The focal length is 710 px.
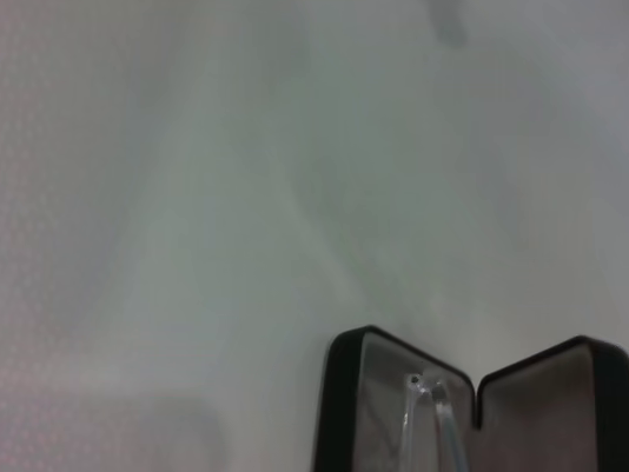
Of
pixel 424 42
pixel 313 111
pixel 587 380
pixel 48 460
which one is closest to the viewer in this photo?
pixel 48 460

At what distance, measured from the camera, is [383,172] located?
0.278 metres

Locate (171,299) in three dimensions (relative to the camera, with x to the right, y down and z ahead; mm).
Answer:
(-38, 17, 190)

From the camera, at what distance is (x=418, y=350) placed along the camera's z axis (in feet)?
0.790

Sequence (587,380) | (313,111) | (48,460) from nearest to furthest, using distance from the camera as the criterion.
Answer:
(48,460) → (587,380) → (313,111)

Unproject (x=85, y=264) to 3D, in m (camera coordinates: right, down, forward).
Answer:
(-0.056, 0.007, 0.174)

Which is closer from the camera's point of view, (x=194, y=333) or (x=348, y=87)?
(x=194, y=333)

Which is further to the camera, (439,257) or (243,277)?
(439,257)

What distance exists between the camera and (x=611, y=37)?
1.731 feet

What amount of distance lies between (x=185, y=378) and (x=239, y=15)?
0.123 m

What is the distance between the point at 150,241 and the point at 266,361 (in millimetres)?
50

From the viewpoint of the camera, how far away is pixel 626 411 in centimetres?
19.7

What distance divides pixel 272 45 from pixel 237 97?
0.101 ft

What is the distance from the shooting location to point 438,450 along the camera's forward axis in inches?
9.23

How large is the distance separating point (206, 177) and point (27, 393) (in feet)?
0.265

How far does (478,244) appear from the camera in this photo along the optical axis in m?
0.317

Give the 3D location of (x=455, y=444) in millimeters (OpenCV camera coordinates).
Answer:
(47, 69, 240)

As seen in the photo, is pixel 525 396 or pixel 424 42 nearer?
pixel 525 396

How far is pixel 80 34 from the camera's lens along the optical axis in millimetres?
190

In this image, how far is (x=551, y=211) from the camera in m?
0.380

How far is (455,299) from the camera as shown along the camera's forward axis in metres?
0.291

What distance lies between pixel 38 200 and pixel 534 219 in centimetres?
26.1

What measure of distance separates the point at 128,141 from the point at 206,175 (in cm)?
2.7
